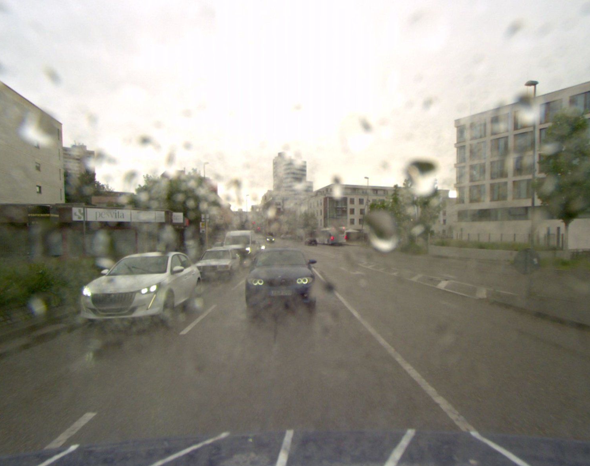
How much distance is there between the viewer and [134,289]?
7125 mm

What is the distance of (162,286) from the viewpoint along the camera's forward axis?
757 cm

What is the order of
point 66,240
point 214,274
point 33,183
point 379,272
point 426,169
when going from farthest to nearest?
1. point 33,183
2. point 426,169
3. point 66,240
4. point 379,272
5. point 214,274

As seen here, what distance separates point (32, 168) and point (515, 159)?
62531 millimetres

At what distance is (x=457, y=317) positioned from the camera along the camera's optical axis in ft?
24.9

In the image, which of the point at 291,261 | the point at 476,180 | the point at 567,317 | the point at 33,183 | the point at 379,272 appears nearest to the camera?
the point at 567,317

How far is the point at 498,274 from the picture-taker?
16335mm

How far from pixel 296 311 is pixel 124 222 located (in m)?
19.9

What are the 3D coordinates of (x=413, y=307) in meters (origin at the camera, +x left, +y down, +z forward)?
(-2.90, 1.84, 8.80)

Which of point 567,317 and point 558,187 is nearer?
point 567,317

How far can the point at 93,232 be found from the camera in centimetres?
2415

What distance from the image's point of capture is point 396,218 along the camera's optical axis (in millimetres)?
38202

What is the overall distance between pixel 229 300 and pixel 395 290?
5292mm

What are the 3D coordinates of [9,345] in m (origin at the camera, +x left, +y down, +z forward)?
(5.23, 2.07, 6.42)

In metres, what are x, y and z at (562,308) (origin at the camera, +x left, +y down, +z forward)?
(-5.73, 1.63, 7.69)

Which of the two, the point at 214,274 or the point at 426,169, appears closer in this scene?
the point at 214,274

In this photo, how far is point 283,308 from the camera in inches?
317

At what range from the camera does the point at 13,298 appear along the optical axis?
720 centimetres

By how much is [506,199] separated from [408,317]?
54.0 m

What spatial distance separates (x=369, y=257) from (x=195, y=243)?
1128 inches

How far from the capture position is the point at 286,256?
32.9 feet

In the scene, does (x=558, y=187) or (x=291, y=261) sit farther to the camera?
(x=558, y=187)

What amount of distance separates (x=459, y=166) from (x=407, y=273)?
48.8 meters
